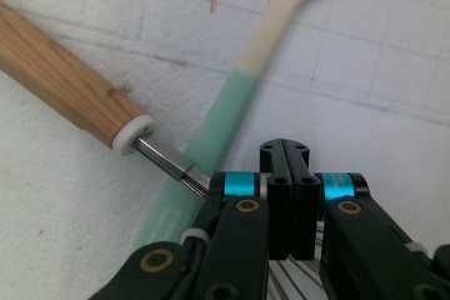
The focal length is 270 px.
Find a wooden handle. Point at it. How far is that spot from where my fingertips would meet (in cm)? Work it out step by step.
Where the fingertips would meet: at (278, 167), depth ≈ 11.4 cm
Wooden handle: at (31, 58), depth ≈ 9.5 cm
Ahead = object depth − fingertip depth = 9.5 − 11.4 = -1.9 cm
Right of the fingertips ≈ -8.9 cm
Down from the fingertips ≈ -4.0 cm
Total distance = √(ahead² + right² + down²) = √((-1.9)² + (-8.9)² + (-4.0)²) = 9.9 cm
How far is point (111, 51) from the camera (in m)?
0.110
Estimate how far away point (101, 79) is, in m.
0.100
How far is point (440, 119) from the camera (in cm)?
11.5
